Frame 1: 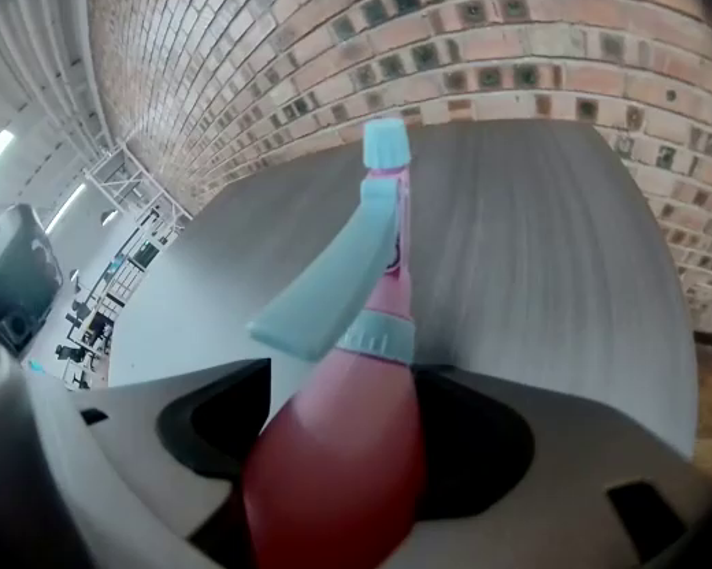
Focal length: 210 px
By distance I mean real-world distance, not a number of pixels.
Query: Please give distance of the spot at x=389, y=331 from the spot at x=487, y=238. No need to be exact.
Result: 14 centimetres.
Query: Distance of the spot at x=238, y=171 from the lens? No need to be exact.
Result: 89 centimetres.
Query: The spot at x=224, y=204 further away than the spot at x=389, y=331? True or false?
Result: True.
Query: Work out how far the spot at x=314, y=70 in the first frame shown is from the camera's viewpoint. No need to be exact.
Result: 34 centimetres.
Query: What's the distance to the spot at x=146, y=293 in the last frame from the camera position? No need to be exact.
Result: 48 centimetres.
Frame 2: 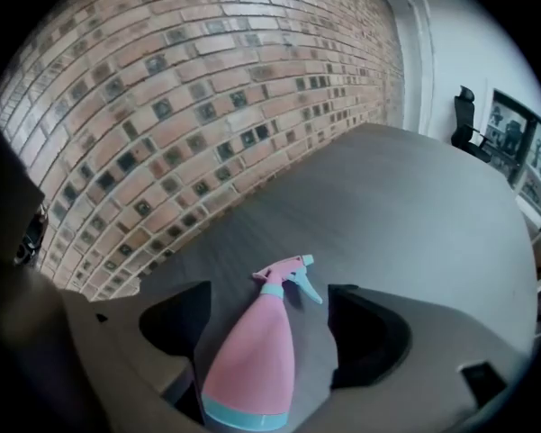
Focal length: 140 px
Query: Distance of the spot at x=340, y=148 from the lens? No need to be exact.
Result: 44 centimetres.
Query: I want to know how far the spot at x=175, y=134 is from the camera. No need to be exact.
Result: 27 centimetres.
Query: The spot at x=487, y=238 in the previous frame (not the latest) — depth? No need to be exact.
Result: 16 centimetres.
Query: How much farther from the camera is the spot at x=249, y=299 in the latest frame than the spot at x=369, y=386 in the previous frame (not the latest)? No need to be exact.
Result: 12 centimetres.
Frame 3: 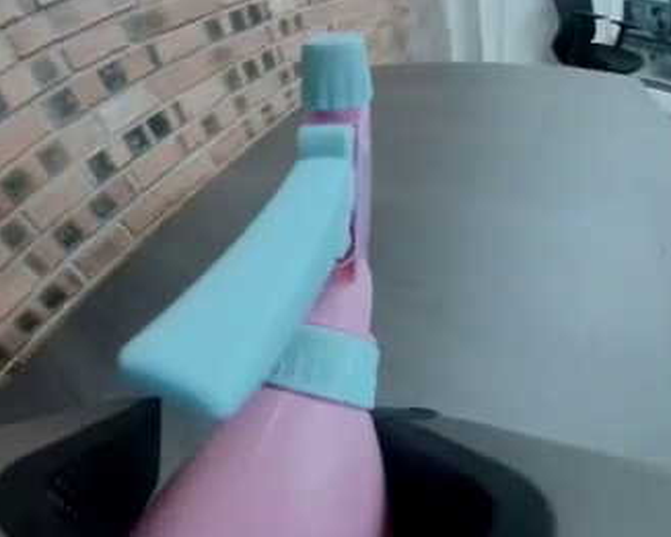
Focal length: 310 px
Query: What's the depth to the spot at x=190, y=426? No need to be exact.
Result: 23 centimetres.
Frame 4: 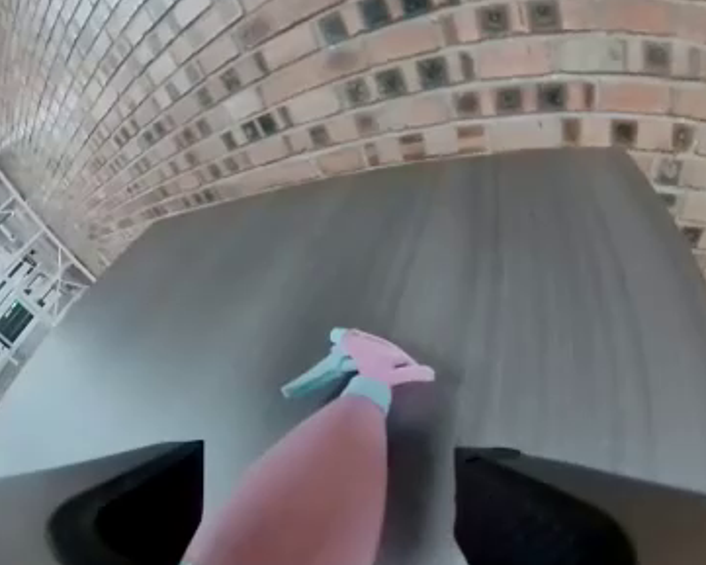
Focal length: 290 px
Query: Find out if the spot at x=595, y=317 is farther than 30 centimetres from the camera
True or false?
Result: False.
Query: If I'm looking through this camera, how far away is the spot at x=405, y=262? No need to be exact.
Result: 31 centimetres.
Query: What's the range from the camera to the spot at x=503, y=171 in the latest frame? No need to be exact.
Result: 38 centimetres.
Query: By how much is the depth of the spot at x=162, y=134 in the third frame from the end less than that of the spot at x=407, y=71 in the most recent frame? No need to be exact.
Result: 19 centimetres.
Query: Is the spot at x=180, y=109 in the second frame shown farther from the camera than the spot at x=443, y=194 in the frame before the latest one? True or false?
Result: False.
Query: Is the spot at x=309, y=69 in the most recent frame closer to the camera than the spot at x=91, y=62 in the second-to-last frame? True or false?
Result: False.
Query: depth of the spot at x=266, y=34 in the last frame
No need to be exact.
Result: 45 centimetres.
